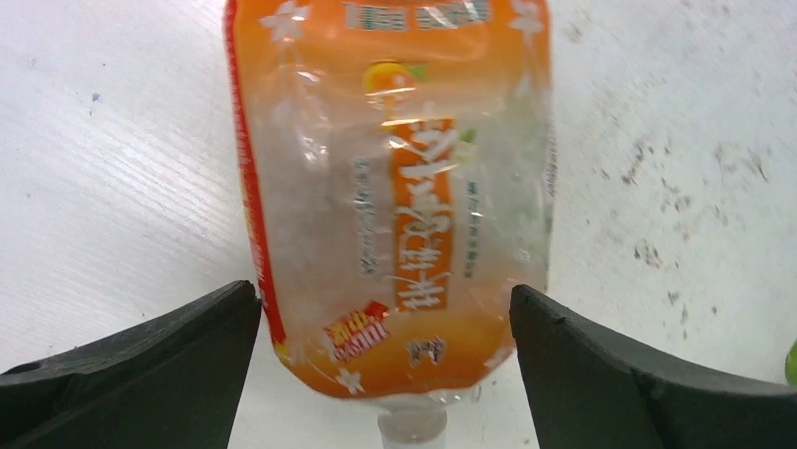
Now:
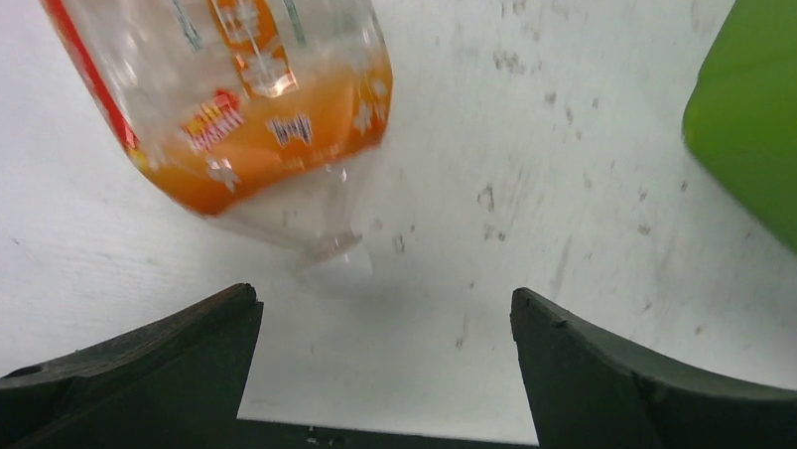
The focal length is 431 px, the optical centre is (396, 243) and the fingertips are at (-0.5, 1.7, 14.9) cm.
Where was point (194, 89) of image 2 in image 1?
[350, 302]
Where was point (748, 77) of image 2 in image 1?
out of view
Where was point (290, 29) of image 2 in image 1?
[462, 266]
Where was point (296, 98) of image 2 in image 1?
[441, 321]
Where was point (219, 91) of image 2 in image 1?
[373, 308]
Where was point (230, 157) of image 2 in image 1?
[362, 370]
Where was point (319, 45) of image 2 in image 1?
[483, 282]
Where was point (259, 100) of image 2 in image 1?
[406, 316]
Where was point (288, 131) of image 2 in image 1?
[423, 353]
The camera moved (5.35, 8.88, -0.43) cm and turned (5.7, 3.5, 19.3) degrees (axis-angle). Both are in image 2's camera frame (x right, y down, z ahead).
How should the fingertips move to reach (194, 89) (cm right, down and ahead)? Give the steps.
In image 1: (350, 302)
Lens distortion: small
Corrected for the turn = (350, 302) rotated by (-5.7, -3.5, -19.3) degrees = (353, 363)
Shift in y = 363 - 89 = 274 px
Pixels from centre = 363 - 243 = 120 px
Depth = (focal length * move down - pixels from centre * move ahead) / shift = (431 * 8.88 - 120 * (-0.43)) / 274 = (3827.28 - (-51.6)) / 274 = 3878.88 / 274 = 14.2 cm
Right of the camera = (x - centre x) * depth / focal length = (194 - 396) * 14.2 / 431 = -6.7 cm
Down from the camera = (y - centre y) * depth / focal length = (89 - 243) * 14.2 / 431 = -5.1 cm
Offset = (right, down, depth) - fingertips = (-6.7, -5.1, 14.2) - (-0.5, 1.7, 14.9) = (-6.2, -6.8, -0.7) cm
Would closing now pinch that exact spot? no
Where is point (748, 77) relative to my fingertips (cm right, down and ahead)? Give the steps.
In image 1: out of view, so can't triangulate
Depth by eye ≈ 25.5 cm
Right of the camera ≈ 21.2 cm
Down from the camera ≈ -9.9 cm
Offset = (right, down, depth) - fingertips = (21.2, -9.9, 25.5) - (-0.5, 1.7, 14.9) = (21.7, -11.6, 10.6) cm
Would closing now pinch that exact spot? no
